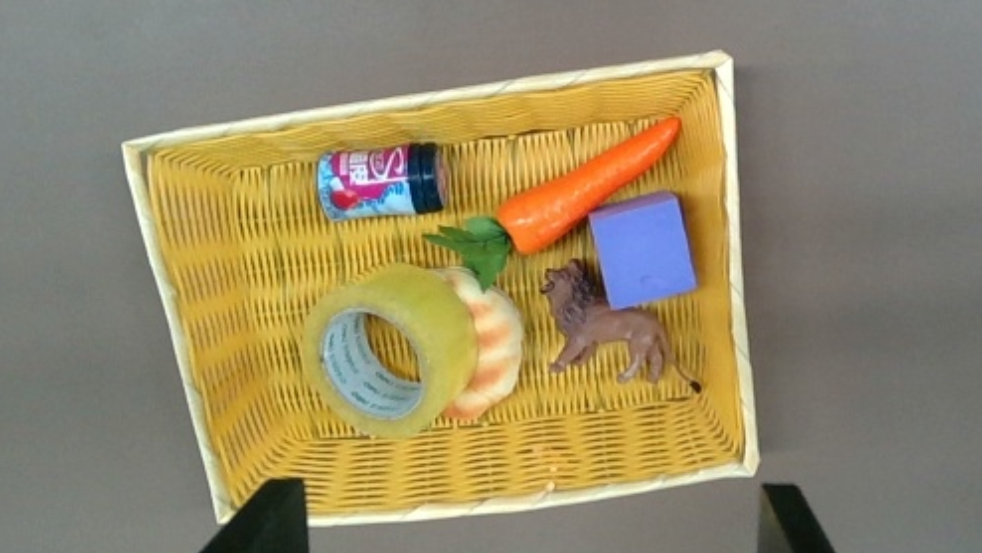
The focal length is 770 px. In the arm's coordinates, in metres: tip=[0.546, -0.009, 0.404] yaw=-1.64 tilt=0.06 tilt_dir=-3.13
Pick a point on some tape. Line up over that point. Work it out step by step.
Tape: at (384, 406)
Spot straight below the gripper: (567, 213)
Gap right in the picture ≈ -0.130 m
Gap up in the picture ≈ -0.133 m
Picture right, in the arm's axes = (cos(yaw), sin(yaw)) = (cos(-1.64), sin(-1.64)) = (-0.069, -0.998)
Picture up, in the arm's axes = (-sin(yaw), cos(yaw)) = (0.998, -0.069)
Move = gap right · picture right + gap up · picture up = -0.130 · (-0.069, -0.998) + (-0.133) · (0.998, -0.069) = (-0.124, 0.139) m
Goal = tip + move = (0.546, -0.009) + (-0.124, 0.139) = (0.422, 0.130) m
Distance to move = √((-0.124)² + 0.139²) = 0.186 m
Lined up to begin with (within 0.02 m)? 0.186 ≥ 0.02, so no
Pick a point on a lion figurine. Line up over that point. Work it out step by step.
Lion figurine: at (583, 317)
Spot straight below the gripper: (567, 213)
Gap right in the picture ≈ 0.009 m
Gap up in the picture ≈ -0.077 m
Picture right, in the arm's axes = (cos(yaw), sin(yaw)) = (cos(-1.64), sin(-1.64)) = (-0.069, -0.998)
Picture up, in the arm's axes = (-sin(yaw), cos(yaw)) = (0.998, -0.069)
Move = gap right · picture right + gap up · picture up = 0.009 · (-0.069, -0.998) + (-0.077) · (0.998, -0.069) = (-0.077, -0.004) m
Goal = tip + move = (0.546, -0.009) + (-0.077, -0.004) = (0.469, -0.013) m
Distance to move = √((-0.077)² + (-0.004)²) = 0.077 m
Lined up to begin with (within 0.02 m)? 0.077 ≥ 0.02, so no
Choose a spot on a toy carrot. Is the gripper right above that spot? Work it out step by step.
Toy carrot: at (539, 213)
Spot straight below the gripper: (567, 213)
Gap right in the picture ≈ -0.019 m
Gap up in the picture ≈ 0.000 m
Picture right, in the arm's axes = (cos(yaw), sin(yaw)) = (cos(-1.64), sin(-1.64)) = (-0.069, -0.998)
Picture up, in the arm's axes = (-sin(yaw), cos(yaw)) = (0.998, -0.069)
Move = gap right · picture right + gap up · picture up = -0.019 · (-0.069, -0.998) + 0.000 · (0.998, -0.069) = (0.001, 0.019) m
Goal = tip + move = (0.546, -0.009) + (0.001, 0.019) = (0.547, 0.010) m
Distance to move = √(0.001² + 0.019²) = 0.019 m
Lined up (within 0.02 m)? 0.019 < 0.02, so yes
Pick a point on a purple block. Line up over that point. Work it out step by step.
Purple block: at (641, 239)
Spot straight below the gripper: (567, 213)
Gap right in the picture ≈ 0.048 m
Gap up in the picture ≈ -0.015 m
Picture right, in the arm's axes = (cos(yaw), sin(yaw)) = (cos(-1.64), sin(-1.64)) = (-0.069, -0.998)
Picture up, in the arm's axes = (-sin(yaw), cos(yaw)) = (0.998, -0.069)
Move = gap right · picture right + gap up · picture up = 0.048 · (-0.069, -0.998) + (-0.015) · (0.998, -0.069) = (-0.018, -0.047) m
Goal = tip + move = (0.546, -0.009) + (-0.018, -0.047) = (0.528, -0.056) m
Distance to move = √((-0.018)² + (-0.047)²) = 0.050 m
Lined up to begin with (within 0.02 m)? 0.050 ≥ 0.02, so no
